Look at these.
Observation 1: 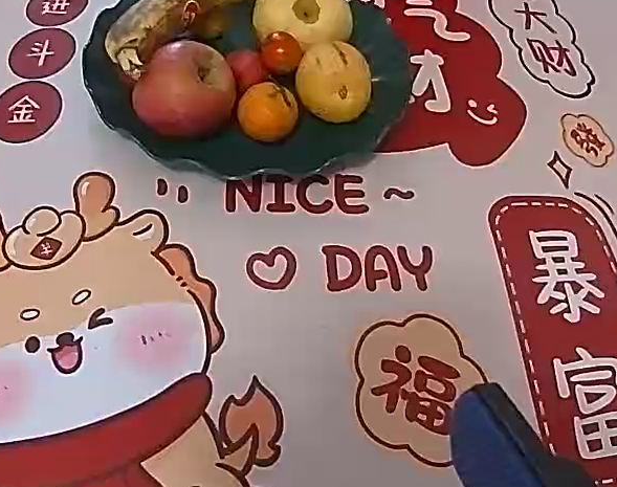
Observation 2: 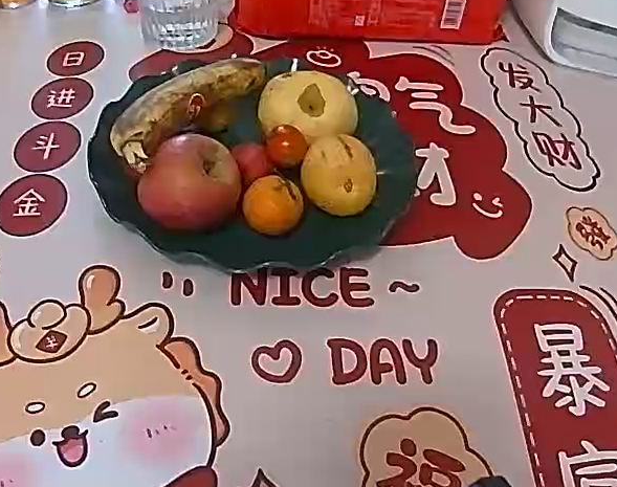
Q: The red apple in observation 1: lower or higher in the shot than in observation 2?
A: higher
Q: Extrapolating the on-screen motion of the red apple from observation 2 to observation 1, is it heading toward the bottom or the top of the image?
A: the top
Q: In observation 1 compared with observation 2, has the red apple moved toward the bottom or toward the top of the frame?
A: toward the top
